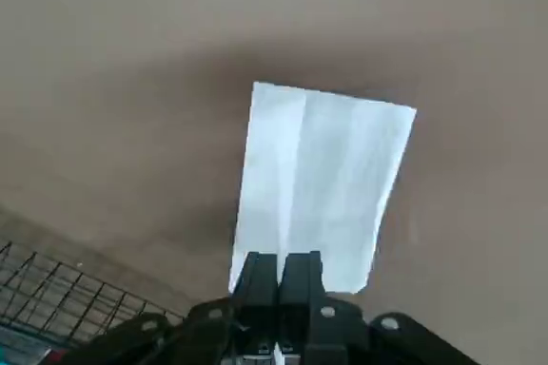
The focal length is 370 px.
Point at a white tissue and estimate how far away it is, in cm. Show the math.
Position in the image: (318, 181)
Endpoints: (241, 186), (386, 204)
Size in the image = √((386 - 241)² + (204 - 186)²) = 146 px
True size ≈ 8.6 cm
Distance = focal length · true size / size in the image = 370 · 8.6 / 146 = 21.8 cm
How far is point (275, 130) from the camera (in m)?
0.20
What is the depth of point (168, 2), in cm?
17.0
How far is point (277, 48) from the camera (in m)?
0.18
